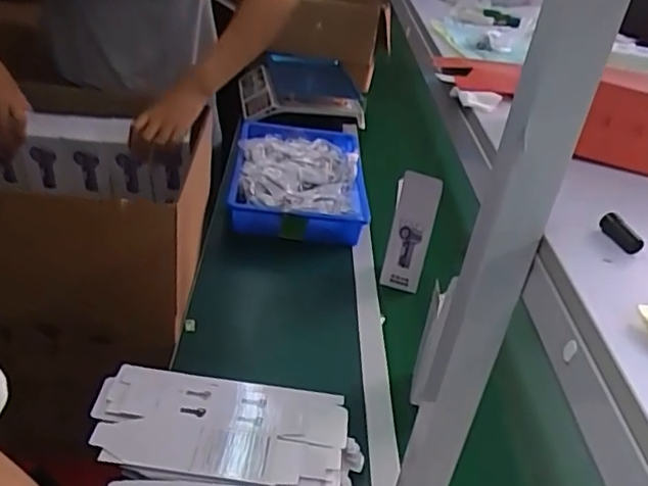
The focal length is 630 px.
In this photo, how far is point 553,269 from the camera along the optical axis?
0.476 m

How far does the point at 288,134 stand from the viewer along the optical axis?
1567 mm

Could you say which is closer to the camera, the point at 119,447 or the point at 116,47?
the point at 119,447

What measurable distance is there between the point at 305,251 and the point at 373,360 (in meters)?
0.319

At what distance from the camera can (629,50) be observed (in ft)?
3.003

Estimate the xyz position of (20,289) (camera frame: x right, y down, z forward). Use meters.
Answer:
(-0.455, 0.070, 0.946)

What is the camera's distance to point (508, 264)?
0.519 meters

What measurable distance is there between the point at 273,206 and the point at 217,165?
0.640 ft

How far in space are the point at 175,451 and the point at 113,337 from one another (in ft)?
0.995

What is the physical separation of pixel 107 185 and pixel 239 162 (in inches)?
14.06

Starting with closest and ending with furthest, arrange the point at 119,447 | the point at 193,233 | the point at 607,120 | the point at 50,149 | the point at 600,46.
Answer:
the point at 600,46, the point at 607,120, the point at 119,447, the point at 50,149, the point at 193,233

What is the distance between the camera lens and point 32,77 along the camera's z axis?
1.212m

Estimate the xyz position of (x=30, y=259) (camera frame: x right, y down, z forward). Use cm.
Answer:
(-43.4, 2.5, 93.1)

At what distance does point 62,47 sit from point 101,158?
0.876ft

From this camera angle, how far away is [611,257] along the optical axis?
1.545 feet

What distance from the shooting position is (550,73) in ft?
1.432

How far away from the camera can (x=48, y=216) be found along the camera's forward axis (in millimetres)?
900

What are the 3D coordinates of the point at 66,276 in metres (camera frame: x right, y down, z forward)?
(-0.383, 0.050, 0.939)

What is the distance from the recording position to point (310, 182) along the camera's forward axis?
1.395m

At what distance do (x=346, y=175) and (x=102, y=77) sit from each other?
1.785 feet

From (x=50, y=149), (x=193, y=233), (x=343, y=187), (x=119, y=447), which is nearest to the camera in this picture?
(x=119, y=447)

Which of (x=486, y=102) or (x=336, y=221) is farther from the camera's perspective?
(x=336, y=221)

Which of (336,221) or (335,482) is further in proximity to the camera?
(336,221)
